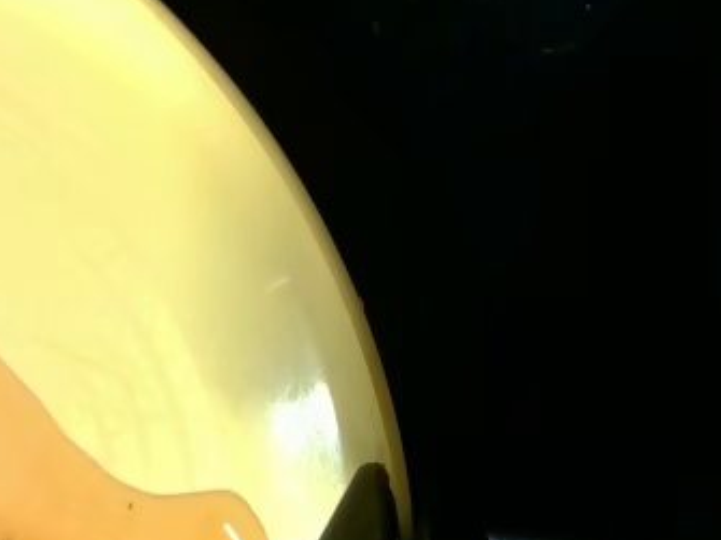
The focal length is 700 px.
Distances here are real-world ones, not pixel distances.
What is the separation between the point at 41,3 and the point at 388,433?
0.274 feet

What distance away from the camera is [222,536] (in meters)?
0.114

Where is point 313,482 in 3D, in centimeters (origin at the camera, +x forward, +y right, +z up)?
(10.7, -0.7, -3.2)

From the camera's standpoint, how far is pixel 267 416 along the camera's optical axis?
10.8cm

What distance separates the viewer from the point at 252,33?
9.7 centimetres

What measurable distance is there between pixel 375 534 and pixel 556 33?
63 mm

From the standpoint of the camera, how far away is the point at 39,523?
0.125 meters

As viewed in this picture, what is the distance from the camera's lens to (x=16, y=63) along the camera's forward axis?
4.42 inches

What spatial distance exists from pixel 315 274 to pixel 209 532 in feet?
0.155

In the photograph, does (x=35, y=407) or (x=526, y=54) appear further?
(x=35, y=407)

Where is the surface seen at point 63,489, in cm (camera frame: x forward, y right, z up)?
(12.3, -5.1, -3.8)

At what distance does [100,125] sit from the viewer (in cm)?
10.9

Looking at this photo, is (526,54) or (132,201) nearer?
(526,54)

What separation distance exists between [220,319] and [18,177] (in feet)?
0.136

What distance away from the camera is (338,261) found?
0.100 metres

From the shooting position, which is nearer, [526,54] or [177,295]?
[526,54]

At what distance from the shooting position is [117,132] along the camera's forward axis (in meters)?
0.108

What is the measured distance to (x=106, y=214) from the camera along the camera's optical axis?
0.366ft

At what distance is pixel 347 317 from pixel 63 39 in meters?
0.061

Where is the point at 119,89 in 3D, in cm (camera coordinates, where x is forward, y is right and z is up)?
(10.7, -3.6, 2.7)

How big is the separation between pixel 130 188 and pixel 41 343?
32mm
